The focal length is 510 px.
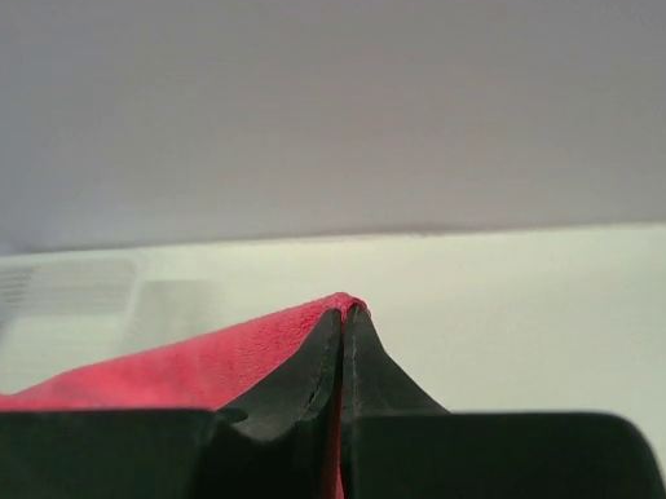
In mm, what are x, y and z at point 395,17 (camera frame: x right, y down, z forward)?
(43, -159, 349)

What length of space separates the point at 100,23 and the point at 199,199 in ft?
0.753

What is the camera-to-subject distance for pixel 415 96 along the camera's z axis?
1.337 ft

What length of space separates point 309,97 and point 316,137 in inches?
1.94

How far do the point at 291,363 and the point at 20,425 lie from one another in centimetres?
6.8

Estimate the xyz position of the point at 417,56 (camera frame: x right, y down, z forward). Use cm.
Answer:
(6.2, -14.2, 37.4)

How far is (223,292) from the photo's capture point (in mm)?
653

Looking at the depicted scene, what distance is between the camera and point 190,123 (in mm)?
477

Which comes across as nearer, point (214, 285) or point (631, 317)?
point (631, 317)

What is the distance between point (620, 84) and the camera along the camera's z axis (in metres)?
0.366

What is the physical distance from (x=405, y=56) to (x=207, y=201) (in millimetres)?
304

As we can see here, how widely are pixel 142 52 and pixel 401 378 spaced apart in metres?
0.400

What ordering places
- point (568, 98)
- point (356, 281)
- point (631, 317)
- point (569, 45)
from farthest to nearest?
point (356, 281) > point (631, 317) > point (568, 98) > point (569, 45)

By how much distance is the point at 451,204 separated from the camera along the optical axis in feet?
1.739

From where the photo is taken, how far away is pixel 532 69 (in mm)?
367

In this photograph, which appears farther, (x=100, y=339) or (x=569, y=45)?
(x=100, y=339)

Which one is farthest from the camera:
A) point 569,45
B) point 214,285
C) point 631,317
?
point 214,285

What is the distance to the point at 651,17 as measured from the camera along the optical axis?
0.318 metres

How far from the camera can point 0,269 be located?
0.674 m

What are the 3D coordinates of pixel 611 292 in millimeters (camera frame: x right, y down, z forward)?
(274, 43, 485)

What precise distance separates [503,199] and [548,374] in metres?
0.176

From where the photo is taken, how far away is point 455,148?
1.489 ft
